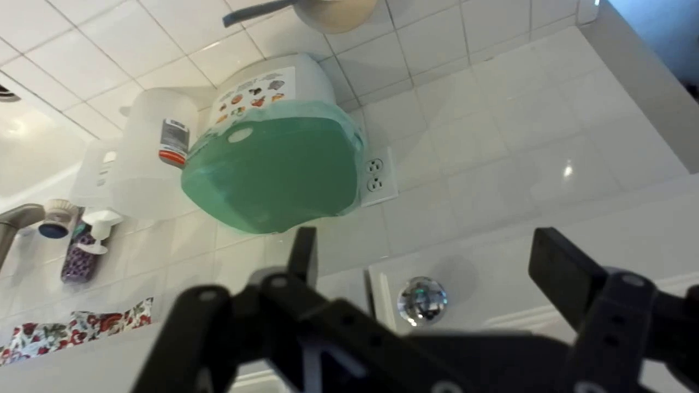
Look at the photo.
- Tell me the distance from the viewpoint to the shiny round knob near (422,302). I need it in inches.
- 9.8in.
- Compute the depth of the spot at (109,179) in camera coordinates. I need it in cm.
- 61.7cm.
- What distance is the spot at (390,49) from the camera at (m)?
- 0.688m.
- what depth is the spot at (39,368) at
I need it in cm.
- 35.3cm.
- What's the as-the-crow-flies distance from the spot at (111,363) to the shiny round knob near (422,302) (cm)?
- 25.7cm.
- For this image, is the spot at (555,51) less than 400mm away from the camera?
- No.
